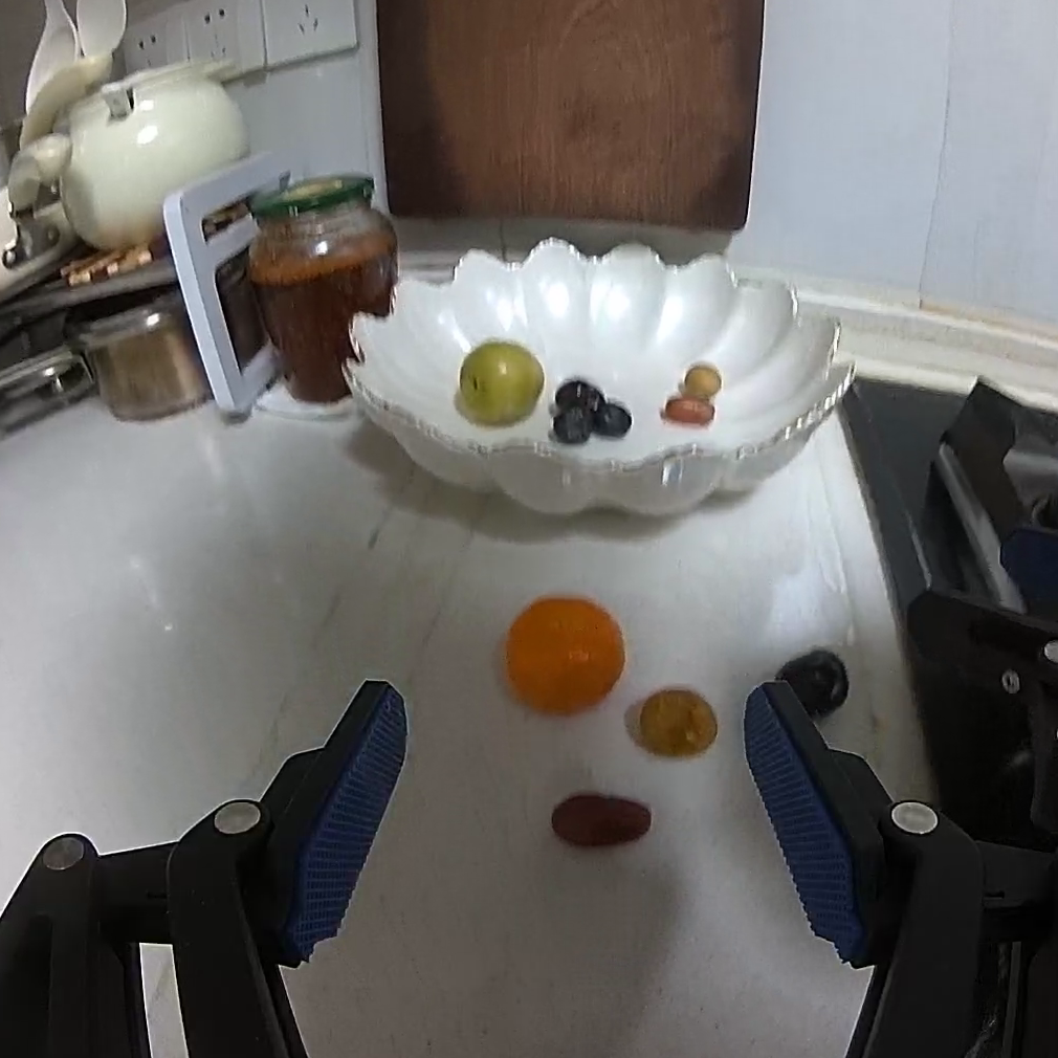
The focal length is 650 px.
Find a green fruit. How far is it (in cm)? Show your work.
Location: (503, 382)
Endpoints: (459, 383), (544, 383)
Apparent span = 544 - 459 = 85 px
Actual span: about 4.9 cm
Distance from the camera = focal length * actual span / apparent span = 650 * 4.9 / 85 = 37.5 cm
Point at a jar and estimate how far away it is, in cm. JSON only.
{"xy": [322, 256], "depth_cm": 35.0}
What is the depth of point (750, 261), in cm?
45.9
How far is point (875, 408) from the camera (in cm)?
40.3
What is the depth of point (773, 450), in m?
0.273
